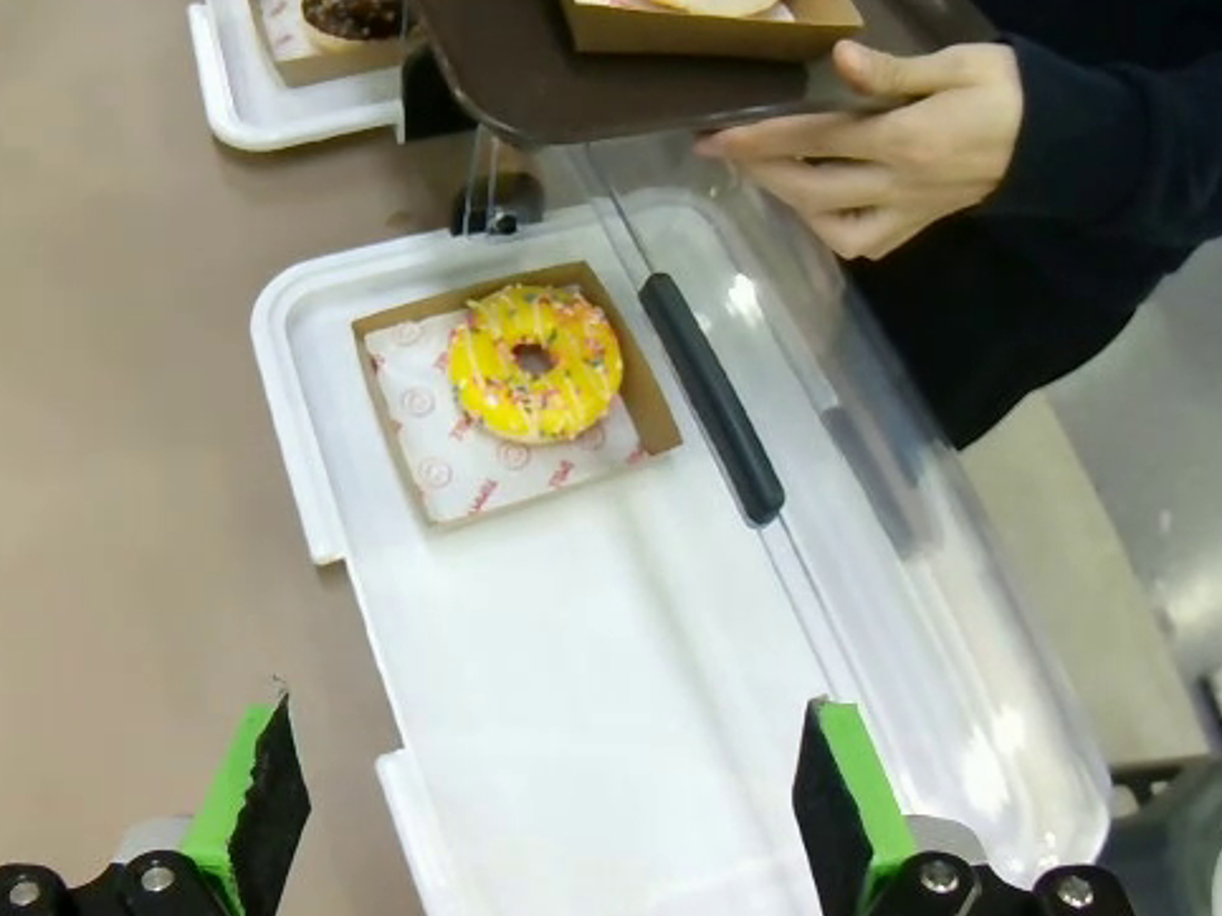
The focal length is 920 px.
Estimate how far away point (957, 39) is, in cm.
38.0
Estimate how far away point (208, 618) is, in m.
0.443
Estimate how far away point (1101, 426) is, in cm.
169.7
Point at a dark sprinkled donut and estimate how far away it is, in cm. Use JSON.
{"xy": [357, 1], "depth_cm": 62.0}
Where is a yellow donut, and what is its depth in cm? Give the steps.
Position in the image: (519, 401)
Opposite edges: (449, 363), (621, 363)
Apparent size = 621 - 449 = 172 px
Real size ~ 9.3 cm
Depth = focal length * real size / apparent size = 920 * 9.3 / 172 = 49.7 cm
